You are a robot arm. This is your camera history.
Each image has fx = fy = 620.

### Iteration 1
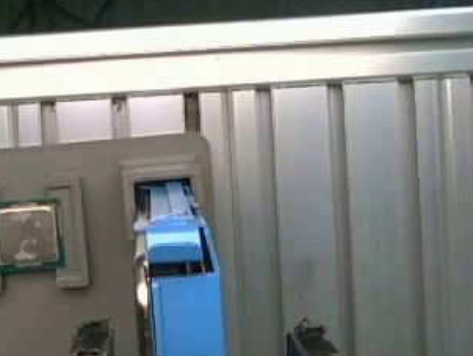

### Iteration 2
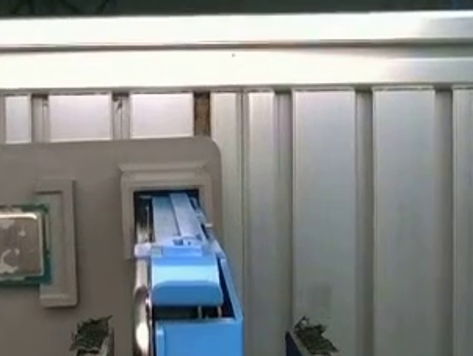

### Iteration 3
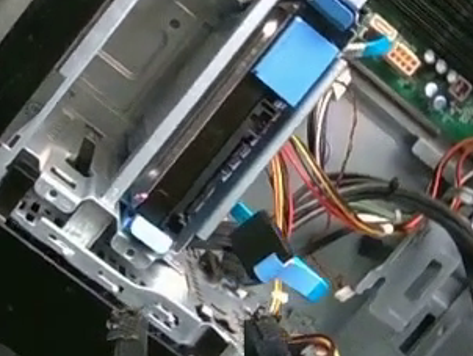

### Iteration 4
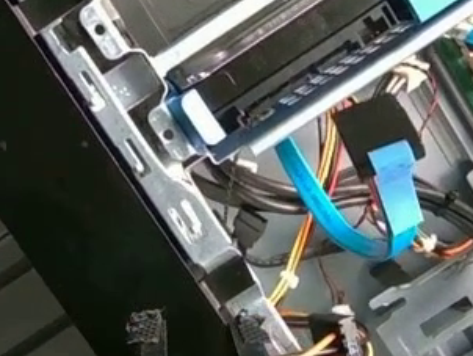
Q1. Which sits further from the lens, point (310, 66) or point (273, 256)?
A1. point (273, 256)

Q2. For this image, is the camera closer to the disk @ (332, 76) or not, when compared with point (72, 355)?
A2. yep

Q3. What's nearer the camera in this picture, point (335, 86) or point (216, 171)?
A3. point (335, 86)

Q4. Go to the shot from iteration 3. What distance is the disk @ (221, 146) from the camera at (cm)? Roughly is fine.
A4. roughly 24 cm

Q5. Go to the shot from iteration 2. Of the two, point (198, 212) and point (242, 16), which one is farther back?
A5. point (242, 16)

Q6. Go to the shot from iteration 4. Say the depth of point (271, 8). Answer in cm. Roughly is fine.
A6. roughly 19 cm

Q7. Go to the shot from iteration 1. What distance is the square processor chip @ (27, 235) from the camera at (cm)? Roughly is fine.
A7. roughly 32 cm

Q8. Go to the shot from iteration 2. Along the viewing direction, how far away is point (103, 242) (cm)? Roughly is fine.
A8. roughly 30 cm

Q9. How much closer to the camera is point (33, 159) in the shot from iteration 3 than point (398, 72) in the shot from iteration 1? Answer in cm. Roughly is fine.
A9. 13 cm

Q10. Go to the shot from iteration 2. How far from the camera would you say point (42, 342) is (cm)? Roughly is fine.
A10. roughly 30 cm

